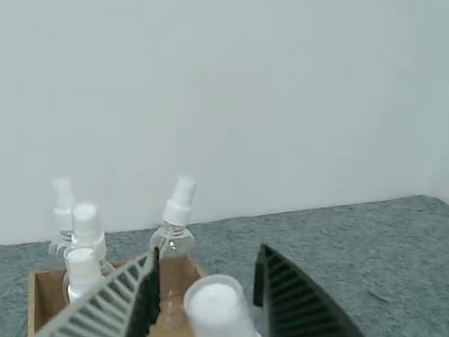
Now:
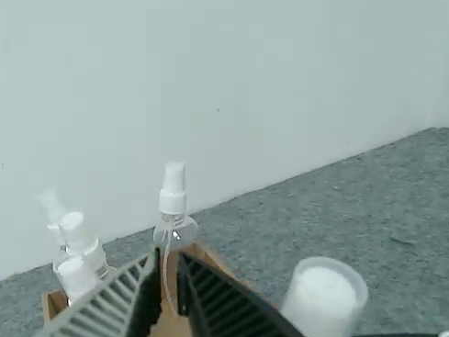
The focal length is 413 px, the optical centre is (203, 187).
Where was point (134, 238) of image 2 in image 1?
[123, 236]
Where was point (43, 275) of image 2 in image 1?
[28, 252]
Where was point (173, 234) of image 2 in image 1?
[170, 243]
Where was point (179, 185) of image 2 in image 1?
[187, 199]
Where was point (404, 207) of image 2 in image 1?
[385, 265]
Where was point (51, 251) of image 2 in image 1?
[46, 231]
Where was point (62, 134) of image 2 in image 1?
[81, 122]
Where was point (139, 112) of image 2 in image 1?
[157, 118]
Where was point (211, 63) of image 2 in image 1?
[236, 88]
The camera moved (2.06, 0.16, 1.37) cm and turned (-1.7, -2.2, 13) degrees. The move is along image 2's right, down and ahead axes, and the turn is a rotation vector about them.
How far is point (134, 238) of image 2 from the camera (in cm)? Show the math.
Same point in image 1: (123, 236)
Lens distortion: small
With the camera's turn undone = (123, 236) rotated by (1.7, 2.2, -13) degrees = (151, 238)
Shift in x = 151 − 134 = 17 px
Pixels from centre = 151 − 203 = -52 px
Depth = (focal length × move right − pixels from centre × move ahead) / shift = (413 × 2.06 − (-52) × 1.37) / 17 = (850.78 − (-71.24)) / 17 = 922.02 / 17 = 54.2 cm
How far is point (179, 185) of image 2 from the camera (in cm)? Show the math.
Same point in image 1: (187, 199)
Lens distortion: small
With the camera's turn undone = (187, 199) rotated by (1.7, 2.2, -13) degrees = (204, 188)
Shift in x = 204 − 179 = 25 px
Pixels from centre = 204 − 203 = 1 px
Depth = (focal length × move right − pixels from centre × move ahead) / shift = (413 × 2.06 − 1 × 1.37) / 25 = (850.78 − 1.37) / 25 = 849.41 / 25 = 34.0 cm
